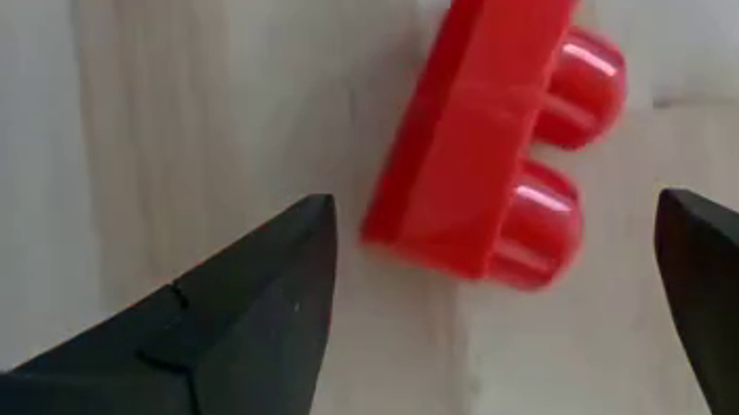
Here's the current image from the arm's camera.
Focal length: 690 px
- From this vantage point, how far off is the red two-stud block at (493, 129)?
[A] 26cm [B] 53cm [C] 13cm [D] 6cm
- [C]
